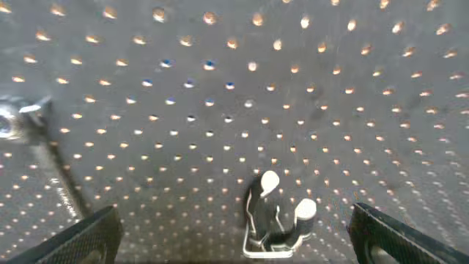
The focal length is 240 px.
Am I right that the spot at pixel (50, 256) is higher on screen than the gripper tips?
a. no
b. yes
a
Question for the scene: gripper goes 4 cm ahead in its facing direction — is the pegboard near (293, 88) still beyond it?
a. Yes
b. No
a
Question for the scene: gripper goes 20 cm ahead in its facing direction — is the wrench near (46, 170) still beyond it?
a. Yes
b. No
b
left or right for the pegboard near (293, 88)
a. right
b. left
a
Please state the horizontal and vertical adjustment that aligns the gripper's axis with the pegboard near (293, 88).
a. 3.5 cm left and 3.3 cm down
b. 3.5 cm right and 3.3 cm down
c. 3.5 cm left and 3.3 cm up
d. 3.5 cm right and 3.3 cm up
d
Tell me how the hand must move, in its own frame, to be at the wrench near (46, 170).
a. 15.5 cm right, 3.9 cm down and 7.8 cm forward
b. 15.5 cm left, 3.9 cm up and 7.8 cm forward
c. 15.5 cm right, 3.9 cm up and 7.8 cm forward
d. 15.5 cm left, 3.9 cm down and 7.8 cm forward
d
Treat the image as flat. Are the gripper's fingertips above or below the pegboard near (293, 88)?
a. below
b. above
a
